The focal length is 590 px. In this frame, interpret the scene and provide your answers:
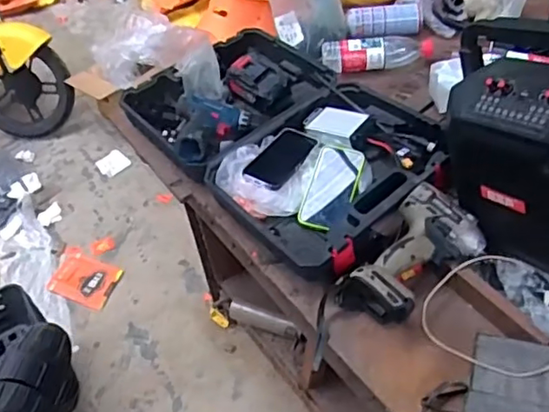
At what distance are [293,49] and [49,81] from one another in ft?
4.374

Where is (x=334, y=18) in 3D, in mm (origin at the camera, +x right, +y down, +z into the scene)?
(127, -393, 1245)

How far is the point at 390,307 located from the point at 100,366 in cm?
110.3

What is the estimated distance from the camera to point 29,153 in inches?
86.50

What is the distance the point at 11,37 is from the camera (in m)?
2.091

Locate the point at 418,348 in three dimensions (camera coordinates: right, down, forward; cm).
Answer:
(19.2, 19.1, 79.2)

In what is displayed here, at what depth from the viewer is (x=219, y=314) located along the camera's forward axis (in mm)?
1685

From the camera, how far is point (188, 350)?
64.39 inches

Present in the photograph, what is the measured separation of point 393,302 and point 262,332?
681 millimetres

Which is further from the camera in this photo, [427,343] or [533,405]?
[427,343]

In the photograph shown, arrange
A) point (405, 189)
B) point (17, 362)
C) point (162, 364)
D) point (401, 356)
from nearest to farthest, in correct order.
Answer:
1. point (17, 362)
2. point (401, 356)
3. point (405, 189)
4. point (162, 364)

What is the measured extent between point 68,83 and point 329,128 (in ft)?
4.804

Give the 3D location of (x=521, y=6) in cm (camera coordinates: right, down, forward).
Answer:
(51.8, -41.8, 124.3)

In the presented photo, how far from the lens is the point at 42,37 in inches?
84.42

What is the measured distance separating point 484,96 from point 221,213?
461mm

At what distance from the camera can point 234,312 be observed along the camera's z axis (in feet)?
4.552

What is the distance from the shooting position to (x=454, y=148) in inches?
32.01

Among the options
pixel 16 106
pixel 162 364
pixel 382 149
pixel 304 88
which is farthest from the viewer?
pixel 16 106

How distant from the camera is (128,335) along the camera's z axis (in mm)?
1691

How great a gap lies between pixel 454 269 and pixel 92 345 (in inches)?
46.08

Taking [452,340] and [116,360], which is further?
[116,360]

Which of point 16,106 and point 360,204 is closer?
point 360,204

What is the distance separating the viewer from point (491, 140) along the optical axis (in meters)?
0.747
